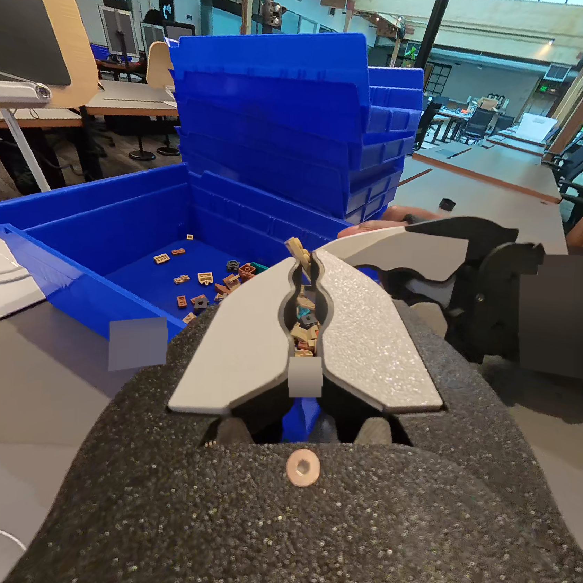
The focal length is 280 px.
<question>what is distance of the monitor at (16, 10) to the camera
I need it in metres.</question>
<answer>About 0.275 m.</answer>
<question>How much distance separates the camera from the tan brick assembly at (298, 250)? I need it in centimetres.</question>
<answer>Roughly 13.0 cm.</answer>
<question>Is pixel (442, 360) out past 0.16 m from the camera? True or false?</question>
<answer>False.</answer>
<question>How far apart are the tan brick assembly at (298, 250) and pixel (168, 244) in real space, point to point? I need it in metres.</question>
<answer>That's roughly 0.319 m.</answer>
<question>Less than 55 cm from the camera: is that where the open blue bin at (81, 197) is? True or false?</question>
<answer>True.</answer>
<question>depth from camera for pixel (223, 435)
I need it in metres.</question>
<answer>That's 0.060 m.</answer>
